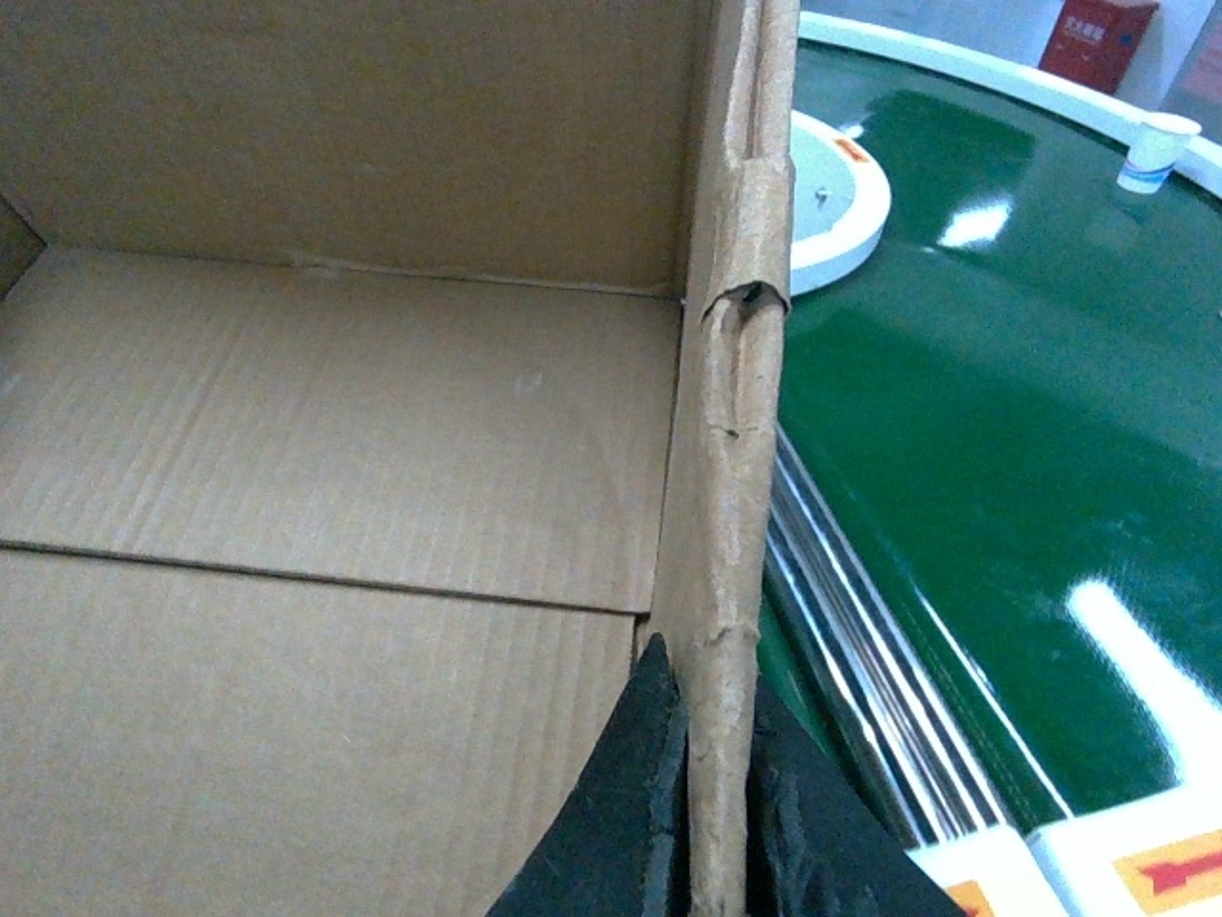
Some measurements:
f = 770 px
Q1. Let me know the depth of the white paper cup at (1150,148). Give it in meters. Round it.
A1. 1.01

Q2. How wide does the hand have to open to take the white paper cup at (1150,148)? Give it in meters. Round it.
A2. 0.06

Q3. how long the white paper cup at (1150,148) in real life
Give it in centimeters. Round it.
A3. 11

